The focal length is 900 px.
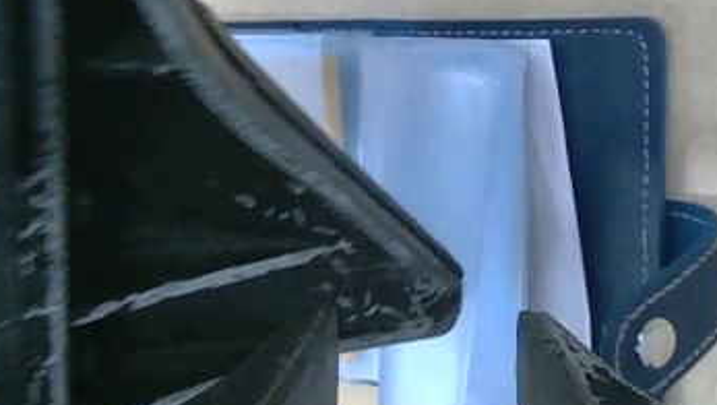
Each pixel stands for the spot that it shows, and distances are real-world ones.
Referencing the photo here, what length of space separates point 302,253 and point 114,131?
4.1 centimetres

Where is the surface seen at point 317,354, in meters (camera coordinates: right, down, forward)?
(-0.005, 0.021, 0.125)

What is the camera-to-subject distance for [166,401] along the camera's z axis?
6.20 inches

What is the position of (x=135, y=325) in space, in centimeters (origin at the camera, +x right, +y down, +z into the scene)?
(-3.7, 2.1, 15.5)

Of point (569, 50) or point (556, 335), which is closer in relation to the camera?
point (556, 335)

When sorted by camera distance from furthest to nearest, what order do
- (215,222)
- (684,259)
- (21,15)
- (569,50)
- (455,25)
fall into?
(455,25), (569,50), (684,259), (215,222), (21,15)

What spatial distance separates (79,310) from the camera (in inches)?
5.65

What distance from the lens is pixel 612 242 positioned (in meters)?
0.197

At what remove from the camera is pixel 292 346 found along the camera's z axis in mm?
121

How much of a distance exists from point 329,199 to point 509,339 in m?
0.075

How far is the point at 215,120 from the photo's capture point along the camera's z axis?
14.1 cm

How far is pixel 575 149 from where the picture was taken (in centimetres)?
19.8

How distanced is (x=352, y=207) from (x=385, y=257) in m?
0.014

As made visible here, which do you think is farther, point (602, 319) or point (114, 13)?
point (602, 319)

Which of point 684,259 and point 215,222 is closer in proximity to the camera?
point 215,222

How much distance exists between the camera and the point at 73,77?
4.91 inches

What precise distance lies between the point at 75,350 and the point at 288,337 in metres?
0.041

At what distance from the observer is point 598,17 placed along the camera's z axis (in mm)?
192

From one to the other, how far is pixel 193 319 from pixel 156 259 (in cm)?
1.5

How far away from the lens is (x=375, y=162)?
0.730 ft

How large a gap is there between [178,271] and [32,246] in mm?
29

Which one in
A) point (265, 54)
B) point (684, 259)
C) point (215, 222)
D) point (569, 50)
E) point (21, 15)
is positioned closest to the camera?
point (21, 15)

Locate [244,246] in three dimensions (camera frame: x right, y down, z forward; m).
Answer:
(-0.019, 0.008, 0.157)
